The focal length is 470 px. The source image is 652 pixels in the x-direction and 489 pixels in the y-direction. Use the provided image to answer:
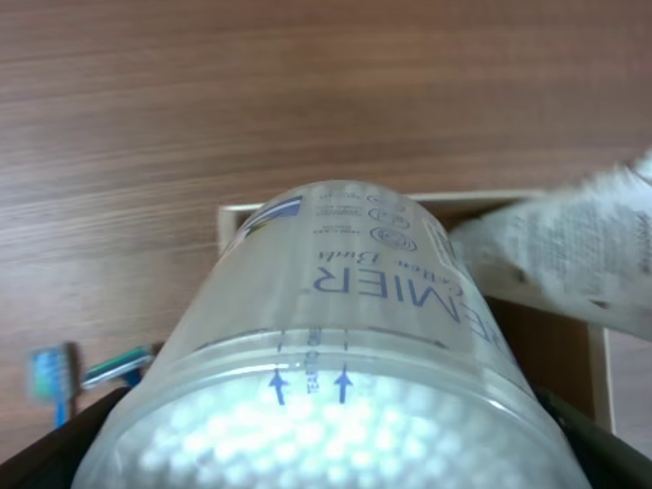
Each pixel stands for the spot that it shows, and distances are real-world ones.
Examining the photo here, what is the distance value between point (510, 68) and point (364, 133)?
12.1cm

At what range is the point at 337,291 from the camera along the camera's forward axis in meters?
0.07

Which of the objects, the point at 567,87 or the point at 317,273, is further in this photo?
the point at 567,87

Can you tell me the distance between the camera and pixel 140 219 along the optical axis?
311 millimetres

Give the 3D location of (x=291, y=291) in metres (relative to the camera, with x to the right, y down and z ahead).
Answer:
(-0.006, 0.008, 0.076)

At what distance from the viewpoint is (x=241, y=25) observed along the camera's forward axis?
0.32 metres

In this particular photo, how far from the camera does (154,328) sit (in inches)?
12.15

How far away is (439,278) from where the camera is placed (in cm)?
8.5

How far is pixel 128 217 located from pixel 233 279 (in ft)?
0.82

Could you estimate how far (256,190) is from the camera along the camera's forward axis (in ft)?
1.05

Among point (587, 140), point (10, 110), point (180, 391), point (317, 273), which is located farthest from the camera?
point (587, 140)

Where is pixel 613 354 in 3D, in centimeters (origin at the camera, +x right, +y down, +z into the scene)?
(21.4, 8.2, 34.0)

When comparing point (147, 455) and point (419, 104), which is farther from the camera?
point (419, 104)

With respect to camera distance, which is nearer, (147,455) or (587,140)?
(147,455)

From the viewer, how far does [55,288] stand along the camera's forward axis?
0.30 meters

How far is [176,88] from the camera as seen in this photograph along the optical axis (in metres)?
0.32

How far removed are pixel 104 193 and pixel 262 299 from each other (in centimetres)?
27.5

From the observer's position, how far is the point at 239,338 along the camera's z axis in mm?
64

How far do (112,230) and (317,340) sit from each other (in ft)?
0.94

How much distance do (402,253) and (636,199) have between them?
0.12m

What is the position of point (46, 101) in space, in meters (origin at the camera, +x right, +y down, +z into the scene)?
(-0.183, -0.094, 0.308)

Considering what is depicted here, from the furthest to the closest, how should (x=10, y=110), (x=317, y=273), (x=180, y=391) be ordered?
(x=10, y=110), (x=317, y=273), (x=180, y=391)

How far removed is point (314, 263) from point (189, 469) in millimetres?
39
